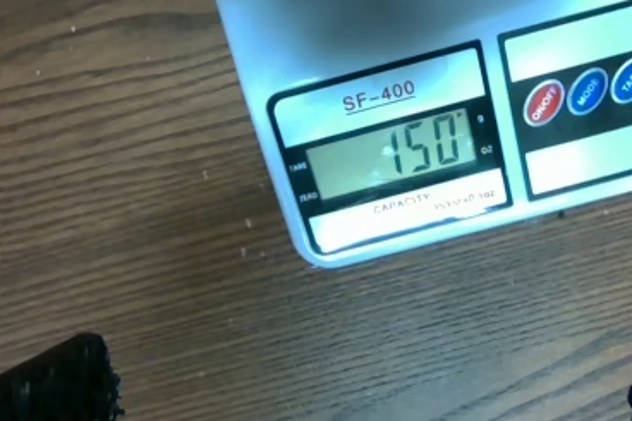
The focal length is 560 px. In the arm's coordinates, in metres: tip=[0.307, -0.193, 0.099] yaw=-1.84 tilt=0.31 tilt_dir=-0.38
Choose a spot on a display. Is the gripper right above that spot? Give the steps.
Display: at (407, 150)
Where the gripper would land: (376, 229)
Error right in the picture ≈ 0.010 m
Error up in the picture ≈ 0.027 m
Picture right, in the arm's axes = (cos(yaw), sin(yaw)) = (cos(-1.84), sin(-1.84)) = (-0.266, -0.964)
Picture up, in the arm's axes = (-sin(yaw), cos(yaw)) = (0.964, -0.266)
Move = error right · picture right + error up · picture up = 0.010 · (-0.266, -0.964) + 0.027 · (0.964, -0.266) = (0.023, -0.017) m
Target = tip + move = (0.307, -0.193) + (0.023, -0.017) = (0.330, -0.210) m
Distance to move = √(0.023² + (-0.017)²) = 0.029 m
Lined up (within 0.02 m)? 0.029 ≥ 0.02, so no
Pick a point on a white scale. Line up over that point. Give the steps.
White scale: at (464, 109)
Where the gripper would land: (376, 229)
Error right in the picture ≈ 0.028 m
Error up in the picture ≈ 0.040 m
Picture right, in the arm's axes = (cos(yaw), sin(yaw)) = (cos(-1.84), sin(-1.84)) = (-0.266, -0.964)
Picture up, in the arm's axes = (-sin(yaw), cos(yaw)) = (0.964, -0.266)
Move = error right · picture right + error up · picture up = 0.028 · (-0.266, -0.964) + 0.040 · (0.964, -0.266) = (0.031, -0.038) m
Target = tip + move = (0.307, -0.193) + (0.031, -0.038) = (0.338, -0.231) m
Distance to move = √(0.031² + (-0.038)²) = 0.049 m
Lined up already (within 0.02 m)? 0.049 ≥ 0.02, so no
